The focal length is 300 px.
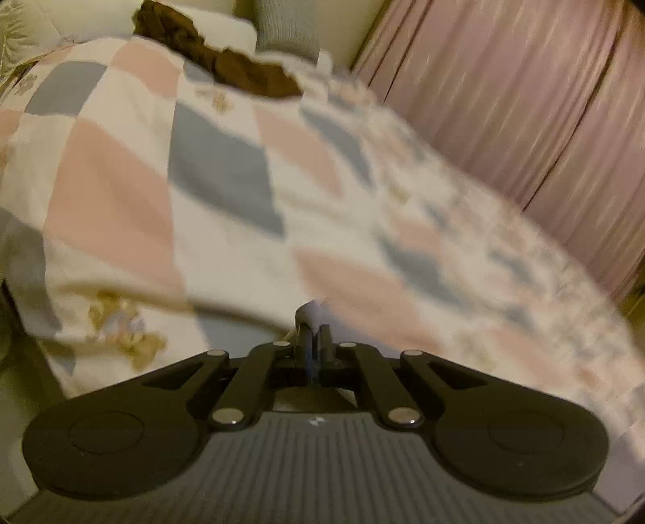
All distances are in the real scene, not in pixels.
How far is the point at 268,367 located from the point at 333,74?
52.67 inches

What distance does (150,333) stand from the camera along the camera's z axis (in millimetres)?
175

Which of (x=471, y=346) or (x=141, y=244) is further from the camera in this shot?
(x=471, y=346)

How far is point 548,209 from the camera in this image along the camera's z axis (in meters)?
1.524

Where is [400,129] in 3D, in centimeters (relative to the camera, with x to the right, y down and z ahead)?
(32.1, -48.4, 103.9)

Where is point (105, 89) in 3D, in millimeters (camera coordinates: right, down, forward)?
(-256, -203, 254)

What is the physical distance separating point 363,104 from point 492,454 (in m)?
1.141

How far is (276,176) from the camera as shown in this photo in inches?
13.51

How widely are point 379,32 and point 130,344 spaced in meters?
2.194

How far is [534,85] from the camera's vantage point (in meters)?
1.282

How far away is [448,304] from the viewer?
0.399 metres

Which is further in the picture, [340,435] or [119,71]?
[119,71]

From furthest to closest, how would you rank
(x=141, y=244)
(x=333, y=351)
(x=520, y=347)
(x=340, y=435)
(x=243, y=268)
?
(x=520, y=347) → (x=243, y=268) → (x=141, y=244) → (x=333, y=351) → (x=340, y=435)

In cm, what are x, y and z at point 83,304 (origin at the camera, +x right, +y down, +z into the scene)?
(-16.3, 3.3, 16.1)

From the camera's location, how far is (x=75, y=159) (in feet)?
0.651

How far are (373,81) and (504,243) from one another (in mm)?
1499

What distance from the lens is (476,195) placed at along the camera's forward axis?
117.5 centimetres

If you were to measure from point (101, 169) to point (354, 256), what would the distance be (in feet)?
0.928

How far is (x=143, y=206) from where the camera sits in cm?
22.5

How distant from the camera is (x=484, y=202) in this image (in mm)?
1150

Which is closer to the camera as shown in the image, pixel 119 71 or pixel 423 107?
pixel 119 71

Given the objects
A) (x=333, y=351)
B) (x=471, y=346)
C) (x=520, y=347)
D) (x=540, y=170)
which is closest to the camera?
(x=333, y=351)

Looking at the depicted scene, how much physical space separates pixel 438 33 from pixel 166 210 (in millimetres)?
2074
